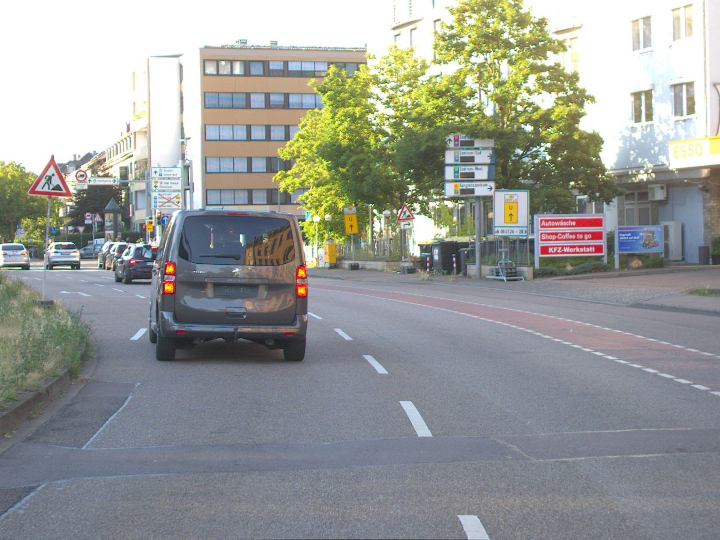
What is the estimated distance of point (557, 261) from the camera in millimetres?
52224

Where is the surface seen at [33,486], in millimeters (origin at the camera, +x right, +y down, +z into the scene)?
(-1997, 1318, 9443)

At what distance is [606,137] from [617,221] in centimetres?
317

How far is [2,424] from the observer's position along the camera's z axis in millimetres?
11639

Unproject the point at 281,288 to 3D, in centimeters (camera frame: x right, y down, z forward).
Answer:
(-93, 22, 1833)

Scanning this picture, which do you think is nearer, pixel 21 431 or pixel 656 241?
pixel 21 431

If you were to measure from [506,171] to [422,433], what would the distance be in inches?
1634

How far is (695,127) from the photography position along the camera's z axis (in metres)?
55.7

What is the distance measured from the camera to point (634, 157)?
198 feet

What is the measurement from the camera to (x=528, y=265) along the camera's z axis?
52.5 m

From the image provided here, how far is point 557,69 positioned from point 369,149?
14.2 meters

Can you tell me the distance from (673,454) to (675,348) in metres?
10.3

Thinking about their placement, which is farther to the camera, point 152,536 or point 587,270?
point 587,270

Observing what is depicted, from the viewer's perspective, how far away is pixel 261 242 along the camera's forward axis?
18267 millimetres

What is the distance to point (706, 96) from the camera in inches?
2259

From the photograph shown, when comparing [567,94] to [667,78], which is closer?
[667,78]

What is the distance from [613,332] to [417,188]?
4697cm

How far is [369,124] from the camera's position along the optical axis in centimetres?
6806

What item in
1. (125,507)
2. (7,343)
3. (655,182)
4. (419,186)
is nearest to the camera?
(125,507)

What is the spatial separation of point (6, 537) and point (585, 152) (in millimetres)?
49376

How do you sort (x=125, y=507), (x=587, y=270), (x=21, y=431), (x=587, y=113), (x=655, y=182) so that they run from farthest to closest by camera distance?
(x=655, y=182) > (x=587, y=113) > (x=587, y=270) > (x=21, y=431) > (x=125, y=507)

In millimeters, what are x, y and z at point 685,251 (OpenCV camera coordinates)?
(11761, -658, 55745)

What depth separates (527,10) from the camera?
184ft
